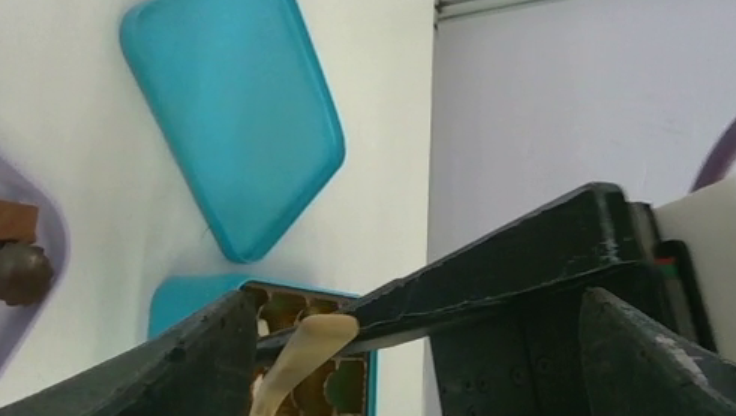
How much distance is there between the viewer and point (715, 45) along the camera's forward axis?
0.748m

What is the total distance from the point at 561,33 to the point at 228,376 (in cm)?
81.6

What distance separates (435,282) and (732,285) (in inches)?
2.91

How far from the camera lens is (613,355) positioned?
0.116 meters

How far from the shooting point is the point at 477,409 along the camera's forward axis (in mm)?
197

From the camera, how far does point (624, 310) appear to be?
118 mm

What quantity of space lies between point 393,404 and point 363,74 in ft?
1.114

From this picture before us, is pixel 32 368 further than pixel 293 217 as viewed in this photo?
No

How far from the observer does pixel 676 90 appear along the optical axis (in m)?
0.757

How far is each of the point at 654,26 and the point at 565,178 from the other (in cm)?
22.2

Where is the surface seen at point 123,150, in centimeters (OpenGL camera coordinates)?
(-14.1, 3.3, -39.1)

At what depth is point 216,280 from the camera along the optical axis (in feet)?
1.289

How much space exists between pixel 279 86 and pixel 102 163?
0.181m

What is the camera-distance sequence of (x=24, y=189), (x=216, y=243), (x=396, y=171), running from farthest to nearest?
(x=396, y=171)
(x=216, y=243)
(x=24, y=189)

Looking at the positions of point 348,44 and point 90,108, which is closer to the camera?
point 90,108

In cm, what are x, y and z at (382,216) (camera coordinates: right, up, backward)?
(1.7, -0.9, -67.4)

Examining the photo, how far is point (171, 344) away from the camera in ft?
0.354

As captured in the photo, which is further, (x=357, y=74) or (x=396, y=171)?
(x=396, y=171)

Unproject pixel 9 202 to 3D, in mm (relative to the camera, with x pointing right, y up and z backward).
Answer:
(-163, 2, -310)

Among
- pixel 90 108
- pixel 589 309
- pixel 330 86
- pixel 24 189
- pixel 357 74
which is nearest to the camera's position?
pixel 589 309

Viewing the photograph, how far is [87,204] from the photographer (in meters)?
0.366

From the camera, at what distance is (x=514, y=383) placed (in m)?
0.184

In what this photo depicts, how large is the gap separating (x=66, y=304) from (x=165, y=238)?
0.077 meters
